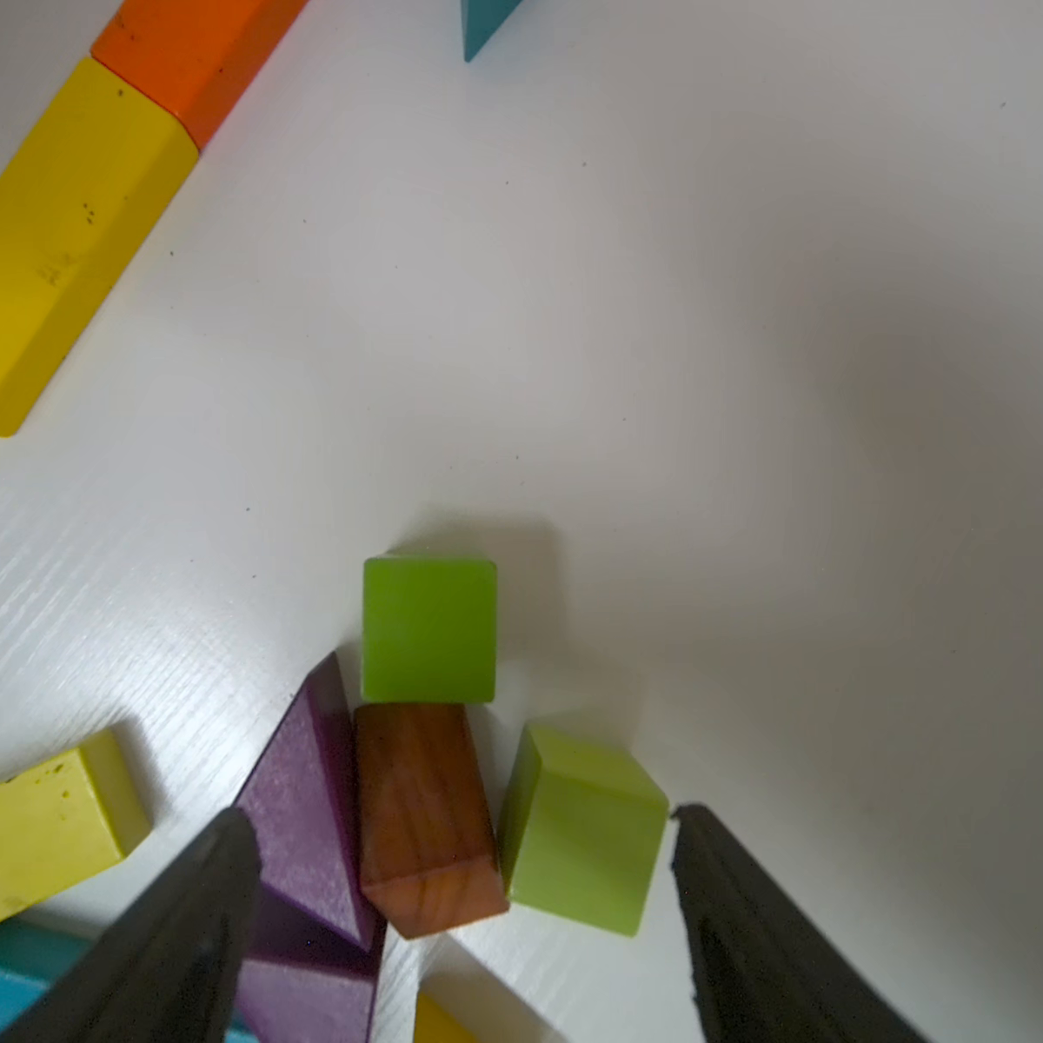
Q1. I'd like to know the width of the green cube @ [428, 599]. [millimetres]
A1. 30 millimetres

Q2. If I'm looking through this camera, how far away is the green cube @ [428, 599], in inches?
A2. 5.2 inches

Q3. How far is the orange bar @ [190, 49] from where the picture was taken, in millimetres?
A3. 157 millimetres

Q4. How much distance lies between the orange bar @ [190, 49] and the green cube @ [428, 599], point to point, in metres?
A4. 0.151 metres

